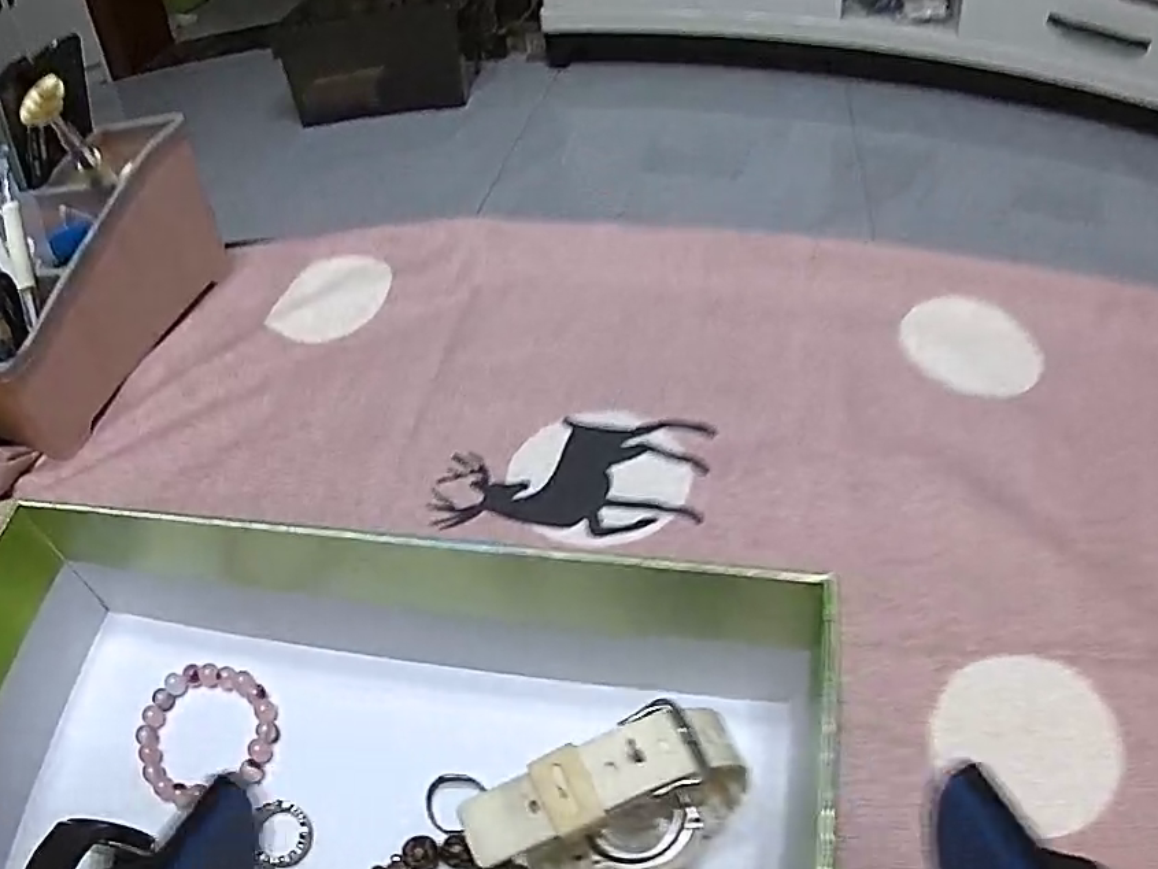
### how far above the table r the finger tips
The tips are 12.9 cm up.

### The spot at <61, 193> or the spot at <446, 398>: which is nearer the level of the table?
It's the spot at <446, 398>.

